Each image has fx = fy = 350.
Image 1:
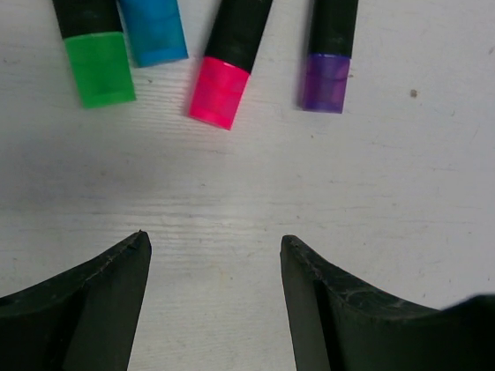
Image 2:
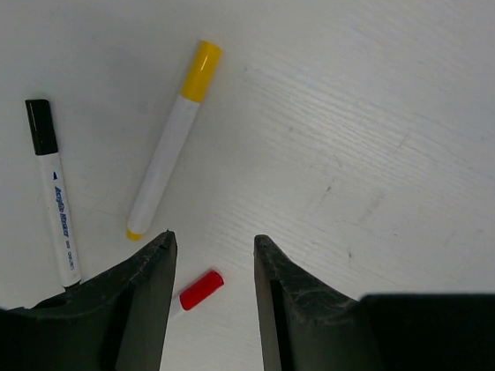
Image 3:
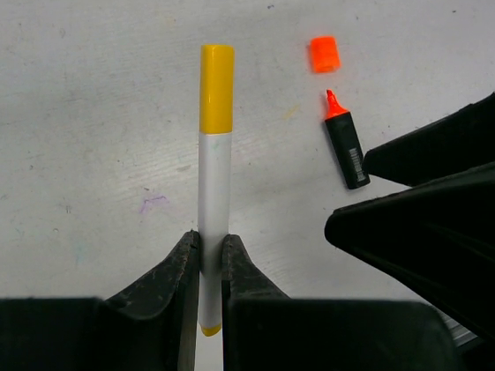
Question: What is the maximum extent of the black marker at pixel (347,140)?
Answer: The maximum extent of the black marker at pixel (347,140) is roughly 3.9 inches.

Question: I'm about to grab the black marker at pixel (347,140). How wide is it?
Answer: The real width of the black marker at pixel (347,140) is roughly 1.0 inches.

